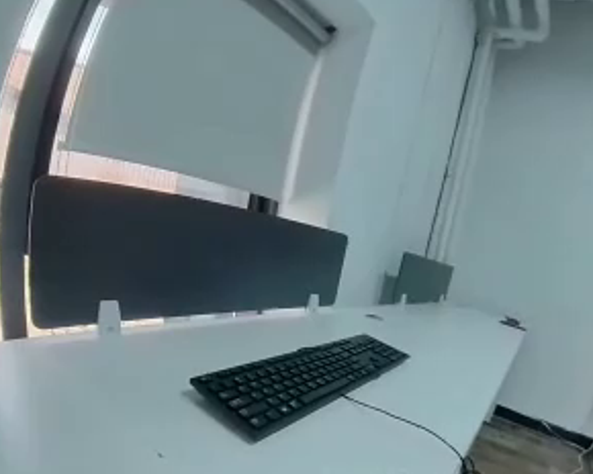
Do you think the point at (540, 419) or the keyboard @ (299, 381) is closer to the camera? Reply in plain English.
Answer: Of the point at (540, 419) and the keyboard @ (299, 381), nearest the camera position is the keyboard @ (299, 381).
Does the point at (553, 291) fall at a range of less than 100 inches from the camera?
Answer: yes
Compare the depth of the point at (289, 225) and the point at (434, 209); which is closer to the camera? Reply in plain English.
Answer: Depth-wise, of the point at (289, 225) and the point at (434, 209), the nearer is the point at (289, 225).
